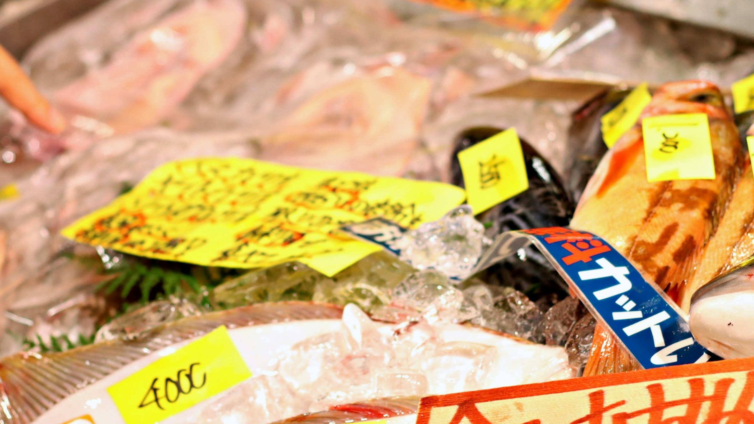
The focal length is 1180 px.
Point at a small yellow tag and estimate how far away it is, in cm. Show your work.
Pixel: (180, 380)
Edges: (119, 412), (238, 351)
Span in the image = √((238 - 119)² + (412 - 351)²) = 134 px
True span ≈ 8.6 cm
Distance = focal length · true span / span in the image = 1180 · 8.6 / 134 = 75.7 cm
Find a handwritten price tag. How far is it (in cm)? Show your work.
Pixel: (256, 214)
Edges: (63, 232), (461, 202)
Span in the image = √((461 - 63)² + (232 - 202)²) = 399 px
True span ≈ 30.8 cm
Distance = focal length · true span / span in the image = 1180 · 30.8 / 399 = 91.1 cm
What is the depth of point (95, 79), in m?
1.250
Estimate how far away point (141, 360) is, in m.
0.770
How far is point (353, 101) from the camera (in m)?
1.092
